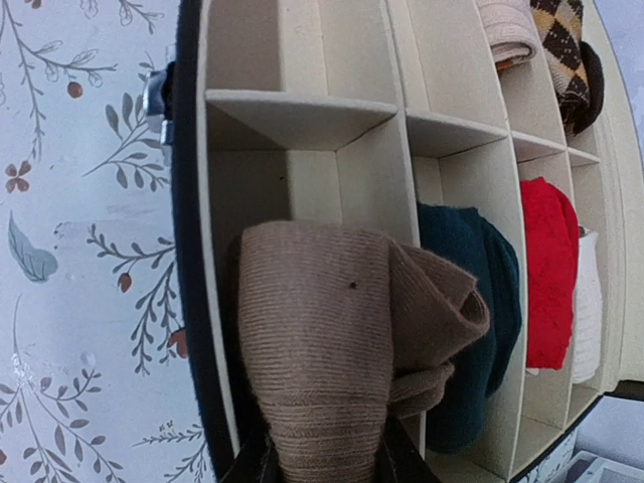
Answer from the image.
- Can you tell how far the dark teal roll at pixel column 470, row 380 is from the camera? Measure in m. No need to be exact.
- ~0.10 meters
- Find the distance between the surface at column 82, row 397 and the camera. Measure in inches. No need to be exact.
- ~4 inches
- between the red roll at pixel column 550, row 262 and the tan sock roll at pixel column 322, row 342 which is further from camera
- the red roll
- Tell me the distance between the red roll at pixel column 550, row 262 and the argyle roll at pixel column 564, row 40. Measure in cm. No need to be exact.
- ~13 centimeters
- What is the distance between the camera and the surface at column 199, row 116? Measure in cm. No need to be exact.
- ~7 centimeters
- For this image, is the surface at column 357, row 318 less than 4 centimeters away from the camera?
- no
